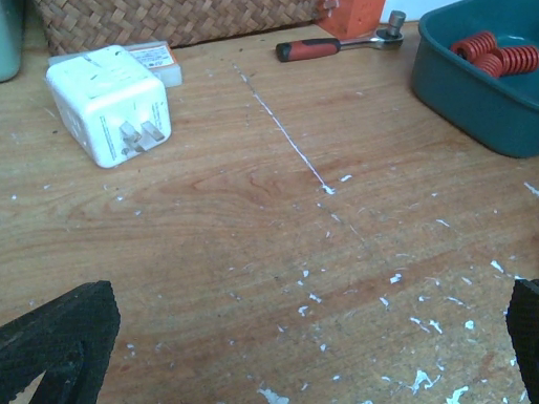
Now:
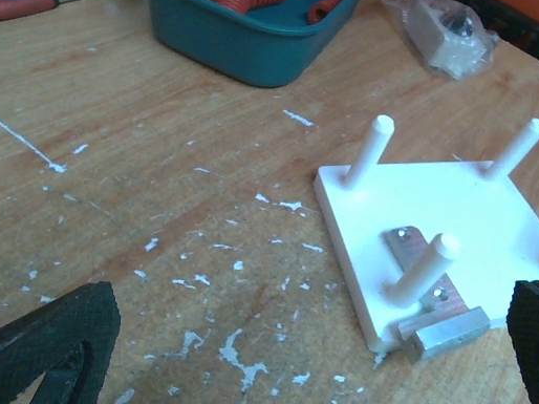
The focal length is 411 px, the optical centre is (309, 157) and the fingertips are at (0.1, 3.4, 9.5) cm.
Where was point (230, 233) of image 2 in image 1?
[464, 291]
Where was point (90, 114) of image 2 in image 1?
[355, 150]
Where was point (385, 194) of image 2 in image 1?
out of view
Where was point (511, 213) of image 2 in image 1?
out of view
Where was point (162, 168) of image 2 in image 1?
[408, 212]
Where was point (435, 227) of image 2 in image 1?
out of view
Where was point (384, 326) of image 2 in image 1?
out of view
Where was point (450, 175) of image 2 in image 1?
out of view
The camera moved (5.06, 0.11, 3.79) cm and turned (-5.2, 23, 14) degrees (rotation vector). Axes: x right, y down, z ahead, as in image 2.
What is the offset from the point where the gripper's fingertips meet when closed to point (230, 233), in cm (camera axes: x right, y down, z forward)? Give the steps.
Same point in image 1: (464, 291)
Lens distortion: small
Without the rotation = (464, 291) rotated by (5.2, -23, -14) degrees = (313, 224)
Shift in x = 313 - 230 = 83 px
Pixels from centre = 313 - 309 = 4 px
Depth = (focal length × move right - pixels from centre × move ahead) / shift = (411 × 5.06 - 4 × 3.79) / 83 = (2079.66 - 15.16) / 83 = 2064.5 / 83 = 24.9 cm
Right of the camera = (x - centre x) × depth / focal length = (230 - 309) × 24.9 / 411 = -4.8 cm
Down from the camera = (y - centre y) × depth / focal length = (233 - 157) × 24.9 / 411 = 4.6 cm
From the fingertips = (right, down, depth) - fingertips = (-4.8, 4.6, 24.9) - (0.1, 3.4, 9.5) = (-4.9, 1.2, 15.4) cm
If I closed now, would that point be between the fingertips? no
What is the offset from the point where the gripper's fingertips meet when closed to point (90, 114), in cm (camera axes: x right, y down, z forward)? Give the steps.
Same point in image 1: (355, 150)
Lens distortion: small
Without the rotation = (355, 150) rotated by (5.2, -23, -14) degrees = (180, 121)
Shift in x = 180 - 90 = 90 px
Pixels from centre = 180 - 309 = -129 px
Depth = (focal length × move right - pixels from centre × move ahead) / shift = (411 × 5.06 - (-129) × 3.79) / 90 = (2079.66 - (-488.91)) / 90 = 2568.57 / 90 = 28.5 cm
Right of the camera ≈ -15.3 cm
Down from the camera ≈ -3.0 cm
From the fingertips = (right, down, depth) - fingertips = (-15.3, -3.0, 28.5) - (0.1, 3.4, 9.5) = (-15.4, -6.4, 19.0) cm
If I closed now, would that point be between the fingertips? no
